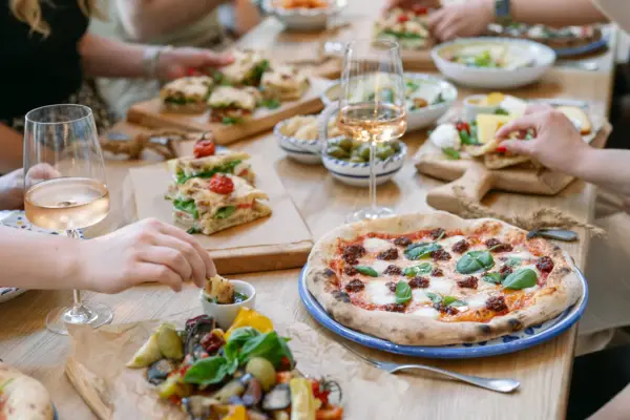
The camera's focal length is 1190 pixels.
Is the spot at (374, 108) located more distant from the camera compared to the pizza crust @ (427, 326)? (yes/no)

yes

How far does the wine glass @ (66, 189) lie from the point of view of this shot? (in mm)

1258 millimeters

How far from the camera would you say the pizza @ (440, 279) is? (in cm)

130.5 centimeters

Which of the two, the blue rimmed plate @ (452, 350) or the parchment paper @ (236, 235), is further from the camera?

the parchment paper

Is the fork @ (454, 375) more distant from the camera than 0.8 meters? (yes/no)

yes

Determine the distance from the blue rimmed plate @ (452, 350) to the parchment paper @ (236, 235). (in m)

0.370 meters

